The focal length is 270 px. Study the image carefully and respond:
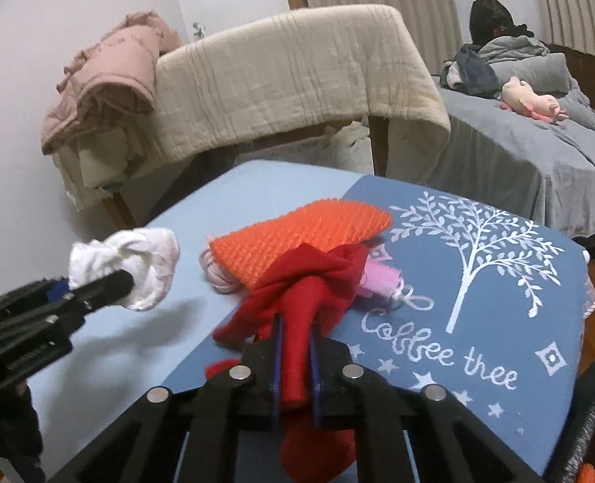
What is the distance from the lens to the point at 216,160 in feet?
6.417

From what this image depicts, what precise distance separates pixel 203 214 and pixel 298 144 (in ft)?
5.654

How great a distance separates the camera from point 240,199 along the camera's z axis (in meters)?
0.392

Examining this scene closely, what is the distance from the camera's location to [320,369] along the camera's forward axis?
0.080 m

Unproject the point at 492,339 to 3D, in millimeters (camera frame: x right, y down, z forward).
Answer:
(144, 70, 149)

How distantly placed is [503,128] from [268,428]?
924 millimetres

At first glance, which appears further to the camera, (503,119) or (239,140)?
(503,119)

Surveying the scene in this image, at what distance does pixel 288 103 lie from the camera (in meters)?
0.523

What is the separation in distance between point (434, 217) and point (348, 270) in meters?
0.174

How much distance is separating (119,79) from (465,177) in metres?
1.062

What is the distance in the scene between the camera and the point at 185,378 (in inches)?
7.05

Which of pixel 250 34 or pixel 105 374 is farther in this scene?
pixel 250 34

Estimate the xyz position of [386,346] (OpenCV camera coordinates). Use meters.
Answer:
(0.063, 0.073, 0.172)

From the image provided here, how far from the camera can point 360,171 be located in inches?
57.96

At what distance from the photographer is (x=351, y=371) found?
0.250 feet

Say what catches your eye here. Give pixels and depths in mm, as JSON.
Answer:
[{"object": "red cloth", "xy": [308, 303], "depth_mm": 124}]

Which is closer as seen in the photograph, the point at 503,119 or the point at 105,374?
the point at 105,374

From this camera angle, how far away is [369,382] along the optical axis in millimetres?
71
